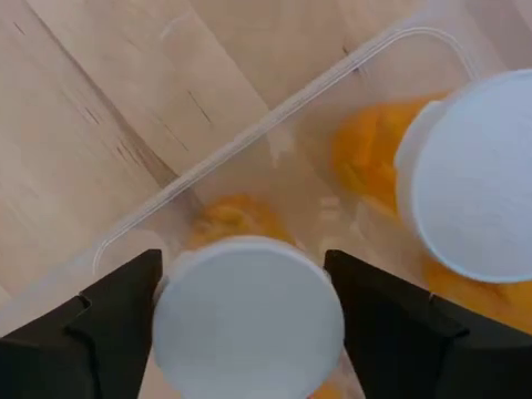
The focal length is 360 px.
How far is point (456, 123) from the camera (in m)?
0.07
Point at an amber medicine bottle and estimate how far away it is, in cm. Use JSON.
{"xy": [249, 334], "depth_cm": 8.7}
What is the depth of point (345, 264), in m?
0.09
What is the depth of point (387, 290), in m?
0.08
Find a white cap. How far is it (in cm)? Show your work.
Position in the image: (499, 166)
Opposite edges: (483, 82), (483, 279)
Size in pixels = 279 - 82 = 197 px
Physical size ~ 4.2 cm
Distance from the camera = focal length * physical size / size in pixels = 360 * 4.2 / 197 = 7.7 cm
